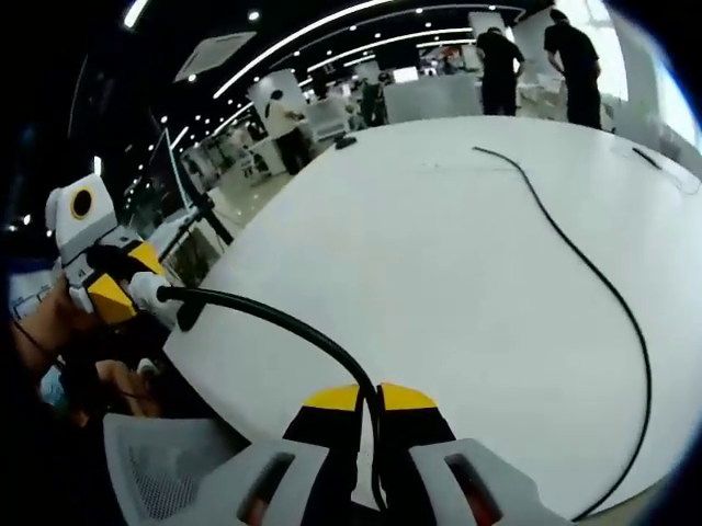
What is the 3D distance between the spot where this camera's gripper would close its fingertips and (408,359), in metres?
0.104

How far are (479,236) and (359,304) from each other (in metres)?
0.192

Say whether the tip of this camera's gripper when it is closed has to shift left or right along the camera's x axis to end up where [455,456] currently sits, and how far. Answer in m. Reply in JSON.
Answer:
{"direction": "right", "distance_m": 0.022}

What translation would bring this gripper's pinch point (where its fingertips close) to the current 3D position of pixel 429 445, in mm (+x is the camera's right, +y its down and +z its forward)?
(15, -12, -75)

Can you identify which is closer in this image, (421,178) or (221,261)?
(421,178)

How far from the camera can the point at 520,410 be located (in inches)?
5.51

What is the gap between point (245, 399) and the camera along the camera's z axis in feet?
0.782

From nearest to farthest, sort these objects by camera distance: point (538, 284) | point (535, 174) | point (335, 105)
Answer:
point (538, 284) < point (535, 174) < point (335, 105)

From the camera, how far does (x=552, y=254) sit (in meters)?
0.227

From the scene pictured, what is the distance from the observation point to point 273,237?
0.496m

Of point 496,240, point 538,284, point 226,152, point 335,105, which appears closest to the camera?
point 538,284

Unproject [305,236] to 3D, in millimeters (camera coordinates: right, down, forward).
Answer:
(-110, -72, 447)

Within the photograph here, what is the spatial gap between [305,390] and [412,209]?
1.074 feet

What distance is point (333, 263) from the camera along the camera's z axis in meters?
0.360

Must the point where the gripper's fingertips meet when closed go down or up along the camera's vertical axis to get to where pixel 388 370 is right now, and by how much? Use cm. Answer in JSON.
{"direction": "down", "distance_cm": 3.6}

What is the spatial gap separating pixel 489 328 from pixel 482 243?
128 millimetres

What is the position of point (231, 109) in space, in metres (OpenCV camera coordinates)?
(-3.254, -4.122, 4.078)

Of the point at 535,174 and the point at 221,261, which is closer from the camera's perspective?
the point at 535,174

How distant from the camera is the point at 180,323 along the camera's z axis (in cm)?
37.6

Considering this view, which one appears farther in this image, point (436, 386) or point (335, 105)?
point (335, 105)

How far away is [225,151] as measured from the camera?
444.4cm

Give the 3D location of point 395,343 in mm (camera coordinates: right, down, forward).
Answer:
(36, 75, 235)

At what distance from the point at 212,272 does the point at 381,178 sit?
0.484 m

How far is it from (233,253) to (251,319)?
274 millimetres

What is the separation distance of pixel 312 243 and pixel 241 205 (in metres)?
3.852

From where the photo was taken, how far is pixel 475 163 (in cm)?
44.2

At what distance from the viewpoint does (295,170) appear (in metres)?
3.486
